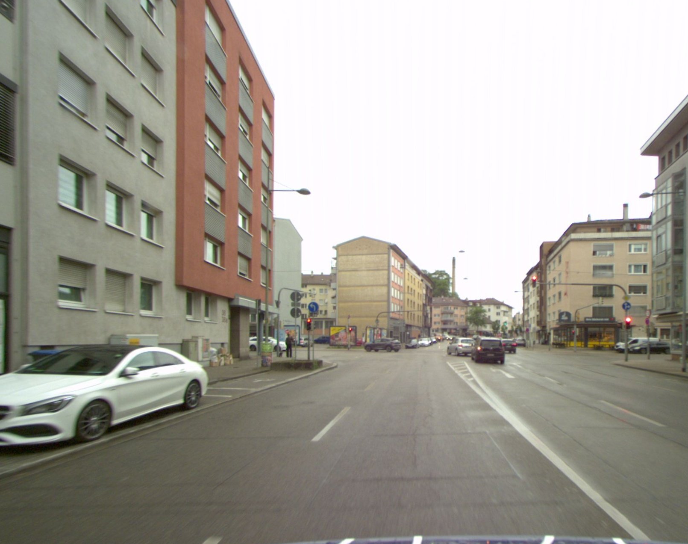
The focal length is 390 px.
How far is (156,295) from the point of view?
16.9m

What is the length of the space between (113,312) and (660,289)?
29.9 m

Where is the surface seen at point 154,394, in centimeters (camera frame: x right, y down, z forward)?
(-345, 235, 785)

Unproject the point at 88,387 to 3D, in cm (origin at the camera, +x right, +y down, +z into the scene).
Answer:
(-387, 187, 673)

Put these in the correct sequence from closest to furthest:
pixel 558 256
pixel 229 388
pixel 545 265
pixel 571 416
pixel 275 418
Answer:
pixel 571 416, pixel 275 418, pixel 229 388, pixel 558 256, pixel 545 265

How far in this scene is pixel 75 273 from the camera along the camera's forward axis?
1330 cm

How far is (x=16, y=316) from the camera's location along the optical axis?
1120cm

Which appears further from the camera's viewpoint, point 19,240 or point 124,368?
point 19,240

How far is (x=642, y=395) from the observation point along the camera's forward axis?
9.70 metres

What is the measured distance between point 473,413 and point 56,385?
24.2 feet

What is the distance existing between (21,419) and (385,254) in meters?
66.9

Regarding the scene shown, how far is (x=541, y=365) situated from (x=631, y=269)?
37.1 m

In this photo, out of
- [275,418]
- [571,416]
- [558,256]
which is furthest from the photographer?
[558,256]

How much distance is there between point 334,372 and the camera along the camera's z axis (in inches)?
771

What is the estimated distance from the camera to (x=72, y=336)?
12515mm

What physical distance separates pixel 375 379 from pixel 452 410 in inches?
294

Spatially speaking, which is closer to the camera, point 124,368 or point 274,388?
point 124,368

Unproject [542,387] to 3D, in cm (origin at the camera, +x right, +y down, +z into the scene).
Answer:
(641, 363, 1118)

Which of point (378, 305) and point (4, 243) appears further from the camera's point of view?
point (378, 305)

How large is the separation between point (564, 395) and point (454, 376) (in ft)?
19.2

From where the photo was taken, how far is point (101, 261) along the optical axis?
550 inches

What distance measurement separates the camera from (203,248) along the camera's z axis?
2016 cm

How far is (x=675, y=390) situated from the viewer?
10911 millimetres
